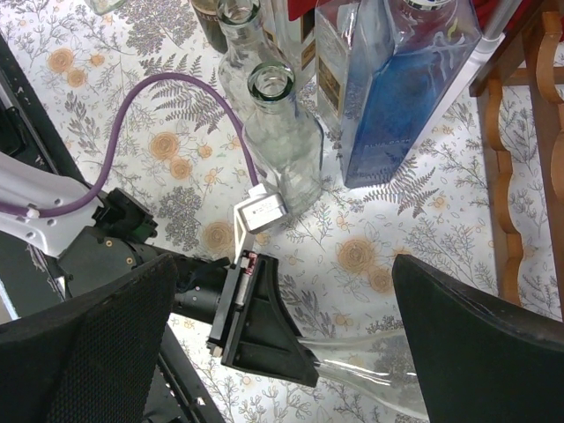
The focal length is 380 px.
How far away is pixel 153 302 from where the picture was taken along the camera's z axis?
124 mm

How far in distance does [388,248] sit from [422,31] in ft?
0.96

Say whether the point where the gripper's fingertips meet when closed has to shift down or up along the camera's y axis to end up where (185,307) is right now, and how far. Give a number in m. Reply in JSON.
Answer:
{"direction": "down", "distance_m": 0.068}

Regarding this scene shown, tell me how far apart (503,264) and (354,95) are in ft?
0.89

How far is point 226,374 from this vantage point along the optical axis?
17.46 inches

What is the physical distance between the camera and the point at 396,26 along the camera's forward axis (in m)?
0.21

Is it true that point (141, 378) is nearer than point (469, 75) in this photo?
Yes

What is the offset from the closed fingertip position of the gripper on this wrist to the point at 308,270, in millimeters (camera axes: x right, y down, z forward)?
(31, 51, 313)

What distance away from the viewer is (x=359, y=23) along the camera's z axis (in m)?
0.25

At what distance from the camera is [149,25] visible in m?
0.56

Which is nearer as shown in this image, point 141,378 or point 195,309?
point 141,378

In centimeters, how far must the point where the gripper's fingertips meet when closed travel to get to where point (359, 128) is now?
19.5

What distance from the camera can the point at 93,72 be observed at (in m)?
0.55

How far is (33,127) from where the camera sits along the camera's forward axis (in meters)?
0.54

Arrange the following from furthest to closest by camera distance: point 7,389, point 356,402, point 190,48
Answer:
point 190,48 → point 356,402 → point 7,389

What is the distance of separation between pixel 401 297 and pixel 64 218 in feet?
0.95

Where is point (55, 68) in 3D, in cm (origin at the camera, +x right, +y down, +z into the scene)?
(-32.9, -20.8, 55.7)

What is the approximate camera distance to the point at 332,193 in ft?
1.58

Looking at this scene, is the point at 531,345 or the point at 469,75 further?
the point at 469,75

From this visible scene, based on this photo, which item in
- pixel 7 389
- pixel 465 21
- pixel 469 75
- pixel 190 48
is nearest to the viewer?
pixel 7 389

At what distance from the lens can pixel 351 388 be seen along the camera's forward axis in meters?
0.43

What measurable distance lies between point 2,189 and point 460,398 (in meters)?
0.32

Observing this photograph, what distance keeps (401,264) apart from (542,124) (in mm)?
303

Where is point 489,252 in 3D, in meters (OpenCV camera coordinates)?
(0.248, 0.049, 0.448)

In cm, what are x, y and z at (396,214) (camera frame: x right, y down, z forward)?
(14.1, 0.4, 46.7)

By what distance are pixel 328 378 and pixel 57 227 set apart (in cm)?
30.5

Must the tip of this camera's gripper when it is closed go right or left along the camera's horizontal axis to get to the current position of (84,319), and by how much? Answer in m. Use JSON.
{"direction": "left", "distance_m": 0.045}
